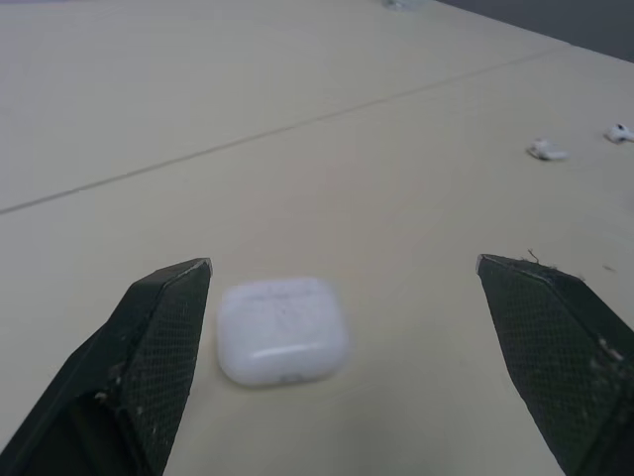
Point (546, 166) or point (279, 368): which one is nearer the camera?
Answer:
point (279, 368)
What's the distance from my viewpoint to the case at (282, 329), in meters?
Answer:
0.160
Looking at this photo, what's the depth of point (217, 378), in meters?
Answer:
0.152
